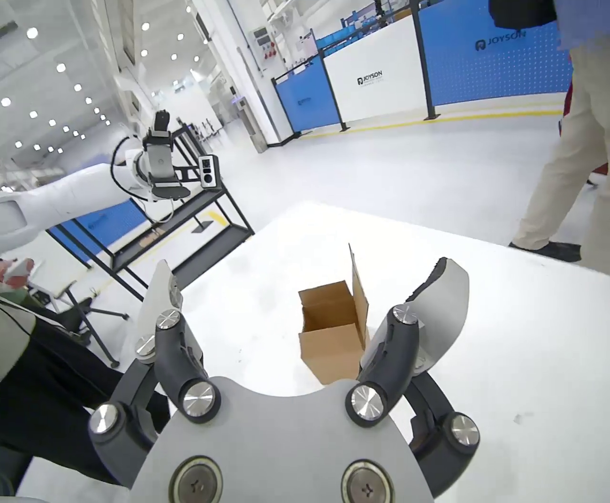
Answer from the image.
Question: Report the depth value at the point at (279, 286). Tell me briefly.
Answer: Its depth is about 0.53 metres.

Question: What's the extra depth of the point at (472, 112) beyond the point at (475, 45)? Tell me briefly.
Answer: Looks like 0.39 metres.

Question: Depth check: is the point at (246, 151) in front of the point at (477, 166) from the camera's point of view? Yes or no?
Answer: no

Question: Is the point at (411, 180) out past 1 metre from the camera? Yes or no?
Answer: yes

Question: Please report the distance between the lens and the point at (459, 59). Tell me briefly.
Answer: Its depth is about 1.98 metres.

